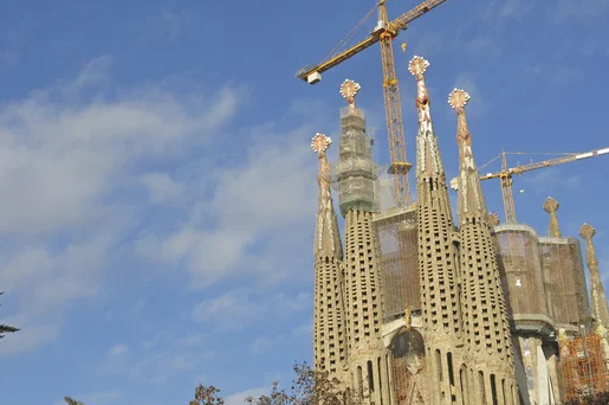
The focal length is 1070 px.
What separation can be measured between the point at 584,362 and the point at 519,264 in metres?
7.17

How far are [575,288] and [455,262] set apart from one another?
536 inches

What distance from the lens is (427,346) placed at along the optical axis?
60331 mm

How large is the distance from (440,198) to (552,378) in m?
13.6

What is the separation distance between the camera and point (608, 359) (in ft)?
187

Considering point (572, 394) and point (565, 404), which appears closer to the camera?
point (565, 404)

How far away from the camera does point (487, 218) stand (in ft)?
209

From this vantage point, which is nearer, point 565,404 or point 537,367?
point 565,404

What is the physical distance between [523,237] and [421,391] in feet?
42.2

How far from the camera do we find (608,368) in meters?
61.6

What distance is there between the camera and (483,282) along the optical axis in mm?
60260

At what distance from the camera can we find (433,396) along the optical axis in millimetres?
59055

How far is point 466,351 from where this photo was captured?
59.2m

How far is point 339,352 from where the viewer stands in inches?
2497

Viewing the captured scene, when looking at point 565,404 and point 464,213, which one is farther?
point 464,213

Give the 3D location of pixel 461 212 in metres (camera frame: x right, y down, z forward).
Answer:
(9.25, 0.59, 63.22)

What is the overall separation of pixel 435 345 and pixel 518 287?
955cm

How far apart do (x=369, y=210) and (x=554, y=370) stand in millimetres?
15370

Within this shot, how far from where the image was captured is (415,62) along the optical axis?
68.8m

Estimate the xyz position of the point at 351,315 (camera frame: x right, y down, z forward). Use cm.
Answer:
(278, 665, 6320)

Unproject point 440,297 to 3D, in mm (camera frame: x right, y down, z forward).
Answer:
(7701, 5390, 60834)
